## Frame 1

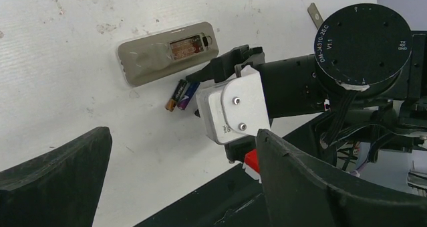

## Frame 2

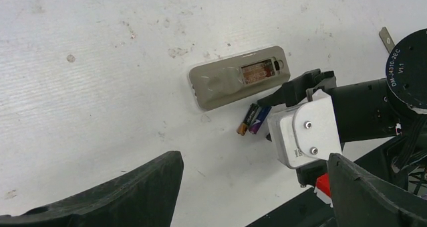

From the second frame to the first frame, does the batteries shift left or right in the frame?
left
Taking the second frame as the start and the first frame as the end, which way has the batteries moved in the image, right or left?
left
